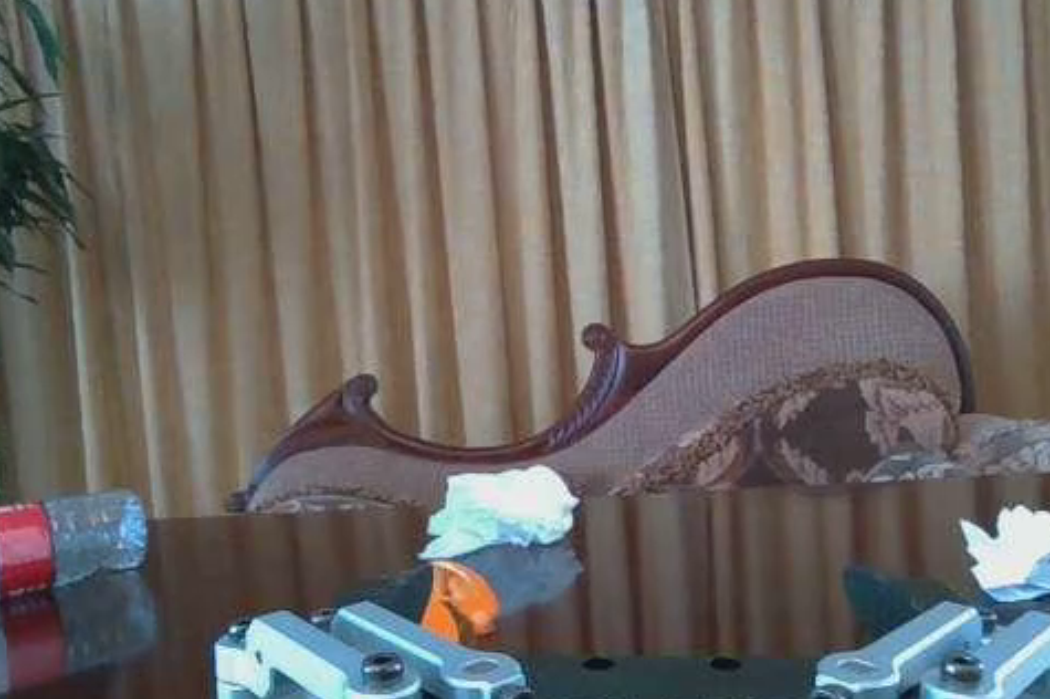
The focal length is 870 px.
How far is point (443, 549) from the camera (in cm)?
59.8
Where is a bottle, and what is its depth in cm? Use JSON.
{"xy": [21, 547], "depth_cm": 56.6}
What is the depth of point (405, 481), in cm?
192.5
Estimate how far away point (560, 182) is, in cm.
245.1
